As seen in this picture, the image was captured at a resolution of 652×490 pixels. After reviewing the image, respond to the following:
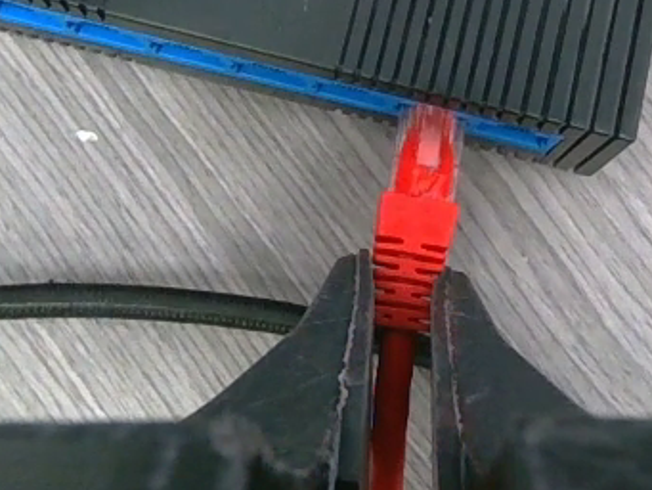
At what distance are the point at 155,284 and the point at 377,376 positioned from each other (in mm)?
54

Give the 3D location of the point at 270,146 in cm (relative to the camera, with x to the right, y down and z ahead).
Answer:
(-1.0, -2.0, 16.4)

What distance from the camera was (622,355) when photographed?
0.163m

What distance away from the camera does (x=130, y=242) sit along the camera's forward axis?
0.163 meters

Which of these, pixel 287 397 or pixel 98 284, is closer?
pixel 287 397

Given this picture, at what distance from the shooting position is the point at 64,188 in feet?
0.536

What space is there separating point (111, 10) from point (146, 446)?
111 mm

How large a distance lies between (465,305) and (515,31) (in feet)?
0.158

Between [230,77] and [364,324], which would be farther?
[230,77]

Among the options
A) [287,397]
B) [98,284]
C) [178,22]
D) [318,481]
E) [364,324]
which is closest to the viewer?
[318,481]

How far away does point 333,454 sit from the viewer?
0.072m

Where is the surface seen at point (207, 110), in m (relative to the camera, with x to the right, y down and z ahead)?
(-0.023, -0.027, 0.164)

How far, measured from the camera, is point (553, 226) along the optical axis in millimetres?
164

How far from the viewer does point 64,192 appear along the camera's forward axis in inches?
6.43

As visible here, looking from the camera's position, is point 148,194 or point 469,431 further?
point 148,194

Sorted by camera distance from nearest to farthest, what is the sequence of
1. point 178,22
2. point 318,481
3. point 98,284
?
1. point 318,481
2. point 178,22
3. point 98,284

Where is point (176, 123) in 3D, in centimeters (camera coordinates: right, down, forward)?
(-2.9, -2.4, 16.4)

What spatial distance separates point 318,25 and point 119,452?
0.350 ft

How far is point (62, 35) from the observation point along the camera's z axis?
0.500ft

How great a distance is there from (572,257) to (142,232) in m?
0.085

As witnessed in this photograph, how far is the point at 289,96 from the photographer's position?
0.158 metres

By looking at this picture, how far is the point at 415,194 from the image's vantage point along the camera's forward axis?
0.130 meters

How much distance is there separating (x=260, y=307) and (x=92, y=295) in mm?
30
